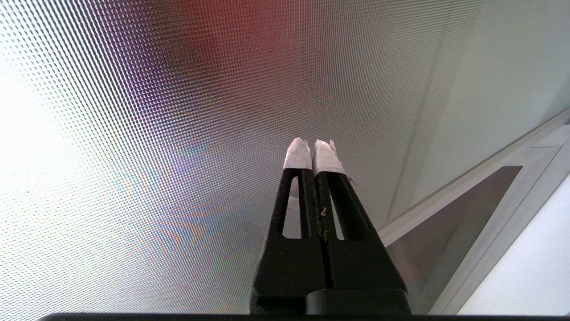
Q: Quick one: how much further out is the spot at pixel 492,298 than the spot at pixel 538,307? (Unit: millimetres) Just the number.
A: 131
Q: How far off is the spot at pixel 538,307 from the spot at pixel 492,298? (Unit: millimetres) Just the number.
A: 140
